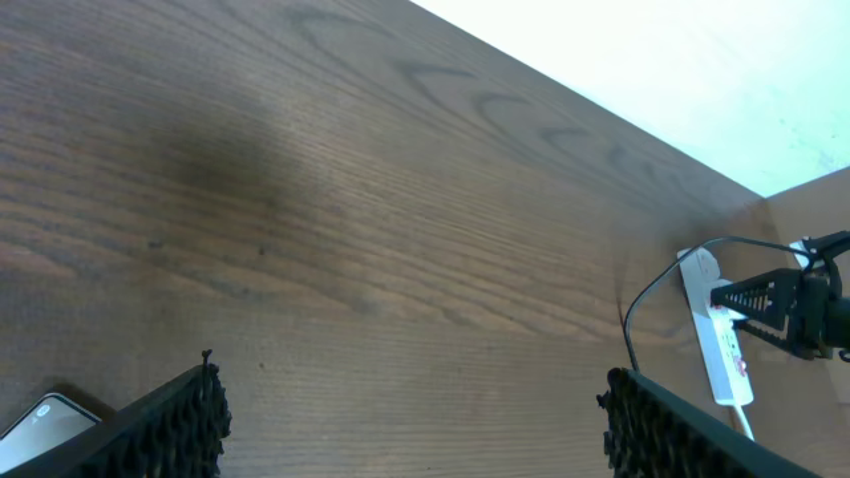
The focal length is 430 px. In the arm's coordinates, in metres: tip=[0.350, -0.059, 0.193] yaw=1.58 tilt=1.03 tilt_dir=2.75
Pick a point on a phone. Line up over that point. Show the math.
Phone: pixel (55, 420)
Where the gripper would land: (232, 424)
Error right in the image ≈ -0.080 m
Error up in the image ≈ -0.001 m
Image right, in the arm's axes = (cos(yaw), sin(yaw)) = (cos(1.58), sin(1.58)) = (-0.009, 1.000)
Image up, in the arm's axes = (-sin(yaw), cos(yaw)) = (-1.000, -0.009)
Move = error right × image right + error up × image up = -0.080 × (-0.009, 1.000) + (-0.001) × (-1.000, -0.009) = (0.002, -0.080) m
Target = tip + move = (0.350, -0.059) + (0.002, -0.080) = (0.352, -0.139) m
Distance to move = √(0.002² + (-0.080)²) = 0.080 m
Already lined up (within 0.02 m)? 0.080 ≥ 0.02, so no
